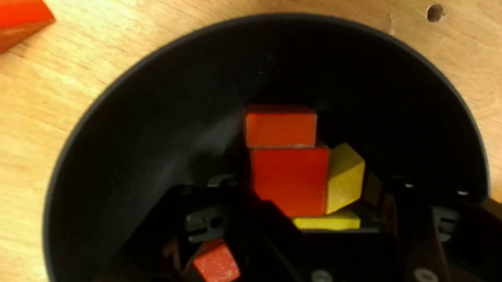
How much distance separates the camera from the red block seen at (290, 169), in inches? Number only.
5.4
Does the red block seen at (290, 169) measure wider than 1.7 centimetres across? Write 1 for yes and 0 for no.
1
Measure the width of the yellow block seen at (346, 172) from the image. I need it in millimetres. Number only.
18
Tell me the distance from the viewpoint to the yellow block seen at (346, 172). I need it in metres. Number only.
0.143
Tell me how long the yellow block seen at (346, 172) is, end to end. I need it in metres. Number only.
0.032
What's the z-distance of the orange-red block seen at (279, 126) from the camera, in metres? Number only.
0.134
